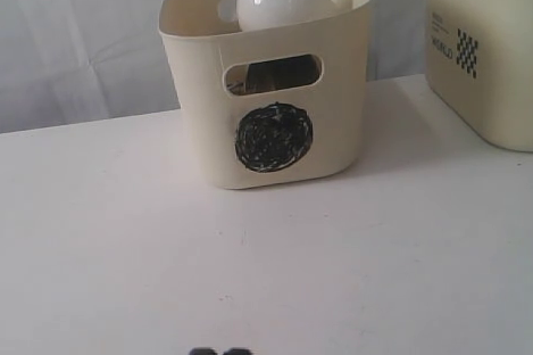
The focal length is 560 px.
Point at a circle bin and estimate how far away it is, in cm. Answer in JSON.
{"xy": [284, 131], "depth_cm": 46.9}
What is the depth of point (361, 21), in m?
0.429
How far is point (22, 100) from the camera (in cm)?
77.3
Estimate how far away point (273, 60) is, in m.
0.446
